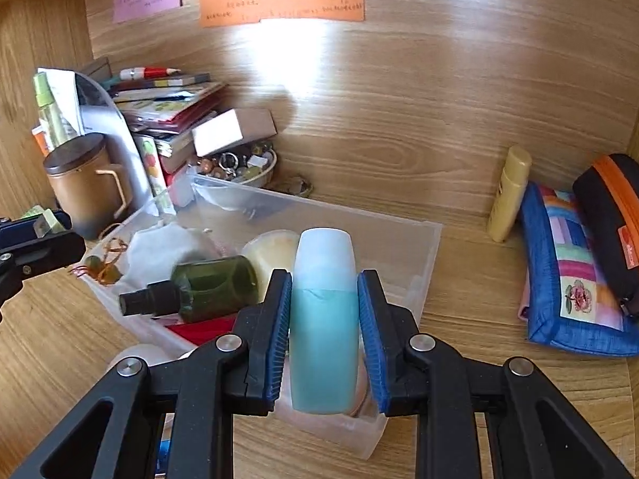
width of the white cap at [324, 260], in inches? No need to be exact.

roughly 1 inch

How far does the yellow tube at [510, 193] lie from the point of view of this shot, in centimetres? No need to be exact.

roughly 29 centimetres

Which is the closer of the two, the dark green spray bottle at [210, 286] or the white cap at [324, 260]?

the white cap

